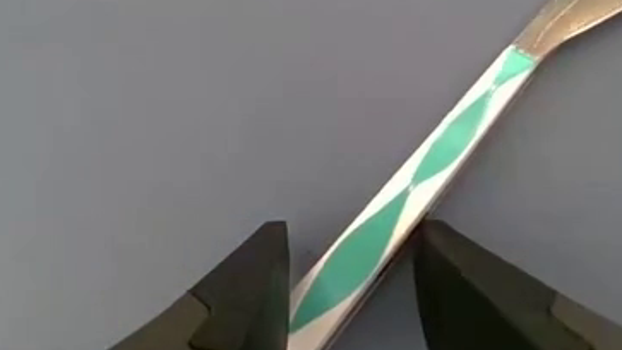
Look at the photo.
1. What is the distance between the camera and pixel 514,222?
10.4 cm.
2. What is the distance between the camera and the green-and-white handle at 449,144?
10.4 cm.
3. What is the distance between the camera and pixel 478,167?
10.6 cm.
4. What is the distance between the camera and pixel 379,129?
11.0 cm.
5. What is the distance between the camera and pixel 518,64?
10.4 cm.
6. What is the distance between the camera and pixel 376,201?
10.5 cm.
